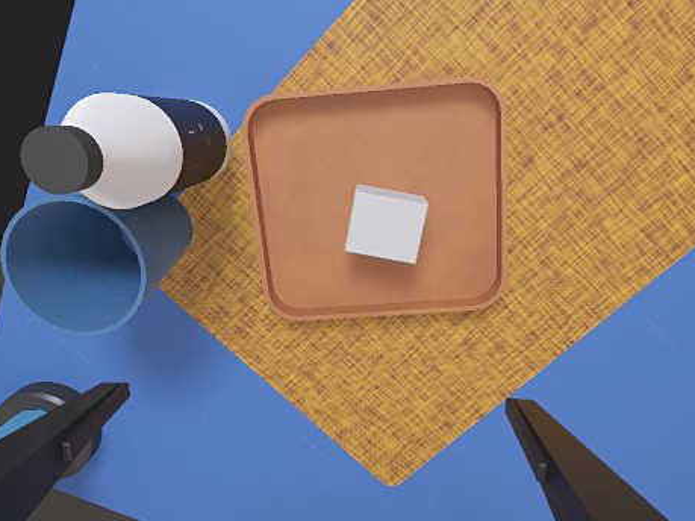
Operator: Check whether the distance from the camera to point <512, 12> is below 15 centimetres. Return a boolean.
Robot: False
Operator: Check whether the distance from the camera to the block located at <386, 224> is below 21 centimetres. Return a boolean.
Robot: False
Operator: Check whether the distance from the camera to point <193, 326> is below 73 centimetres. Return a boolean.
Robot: True
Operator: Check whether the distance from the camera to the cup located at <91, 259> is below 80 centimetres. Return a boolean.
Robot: True
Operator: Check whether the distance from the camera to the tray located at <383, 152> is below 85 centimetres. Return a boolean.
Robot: True
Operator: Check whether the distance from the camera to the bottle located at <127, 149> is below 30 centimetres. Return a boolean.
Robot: True
